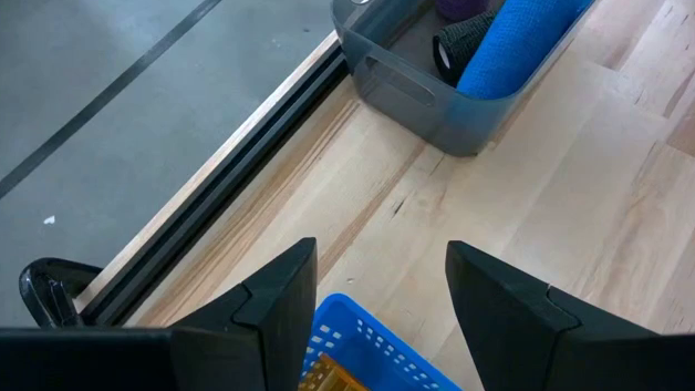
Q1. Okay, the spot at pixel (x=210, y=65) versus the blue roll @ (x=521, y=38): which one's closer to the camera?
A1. The blue roll @ (x=521, y=38) is closest.

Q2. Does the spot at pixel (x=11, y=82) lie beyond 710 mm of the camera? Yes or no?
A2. Yes

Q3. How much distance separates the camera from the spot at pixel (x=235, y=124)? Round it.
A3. About 137 cm.

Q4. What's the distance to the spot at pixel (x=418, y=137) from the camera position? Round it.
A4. About 29 cm from the camera.

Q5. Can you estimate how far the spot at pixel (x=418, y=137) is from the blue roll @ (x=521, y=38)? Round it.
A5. Roughly 10 cm.

